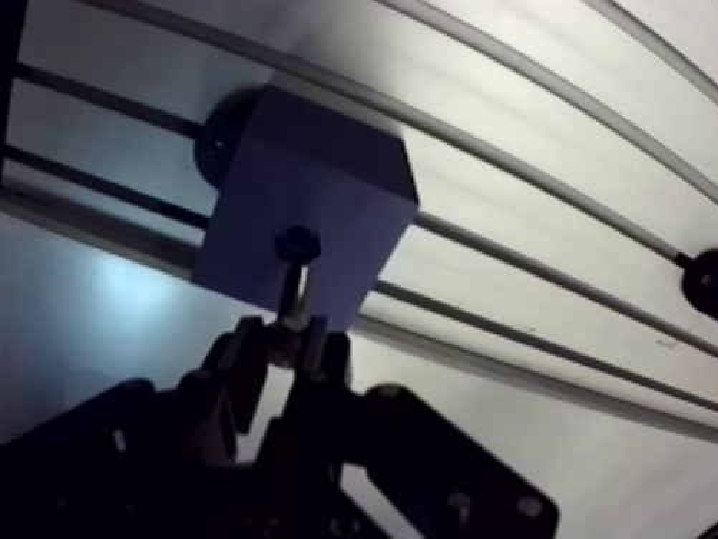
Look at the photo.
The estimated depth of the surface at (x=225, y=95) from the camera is 10.1 in.
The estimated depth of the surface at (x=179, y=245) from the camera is 12.0 in.
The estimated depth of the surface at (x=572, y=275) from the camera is 13.1 in.
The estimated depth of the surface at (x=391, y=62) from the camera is 9.8 in.
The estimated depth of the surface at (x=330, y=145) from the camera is 8.8 in.
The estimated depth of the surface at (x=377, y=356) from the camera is 13.4 in.
